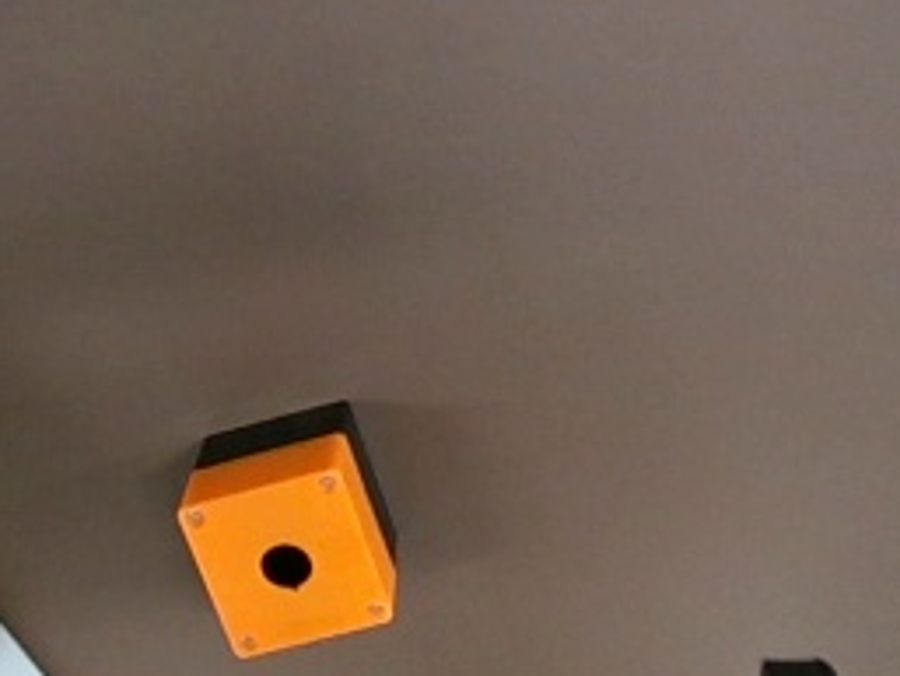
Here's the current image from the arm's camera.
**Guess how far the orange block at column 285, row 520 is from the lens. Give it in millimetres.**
566 millimetres

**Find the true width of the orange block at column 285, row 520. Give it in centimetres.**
8.1 centimetres

